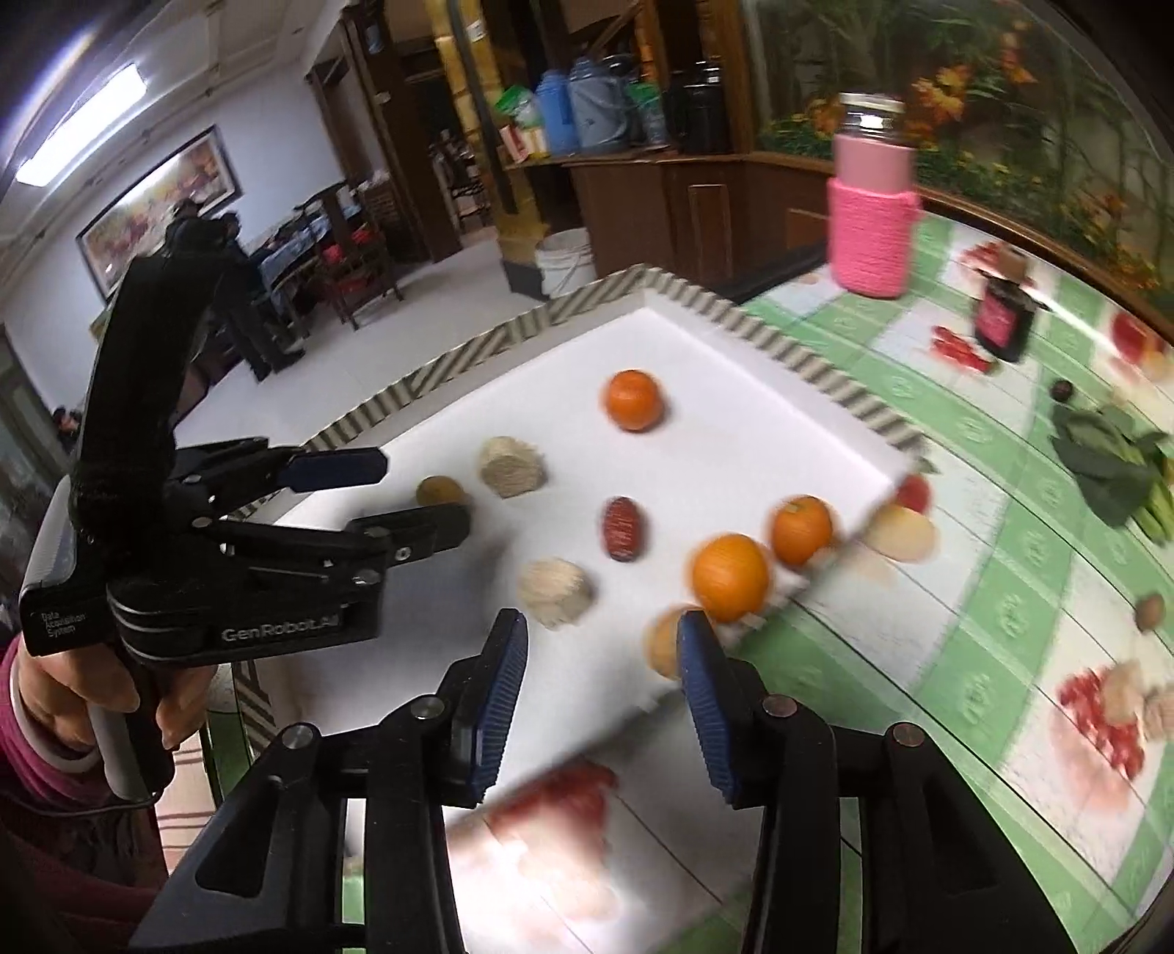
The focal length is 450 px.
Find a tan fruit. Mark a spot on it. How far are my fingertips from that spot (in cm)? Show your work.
Where the fingertips would meet: at (602, 630), depth ≈ 12.9 cm
Tan fruit: at (665, 646), depth ≈ 15.1 cm
Forward = object depth − fingertip depth = 15.1 − 12.9 = 2.2 cm
Right of the fingertips ≈ 2.2 cm
Down from the fingertips ≈ 1.3 cm
Total distance = √(forward² + right² + down²) = √(2.2² + 2.2² + 1.3²) = 3.4 cm
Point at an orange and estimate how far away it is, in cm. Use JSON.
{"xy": [731, 577], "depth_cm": 15.5}
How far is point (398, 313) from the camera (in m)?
2.470
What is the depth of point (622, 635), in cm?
17.6
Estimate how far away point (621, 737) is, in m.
0.154
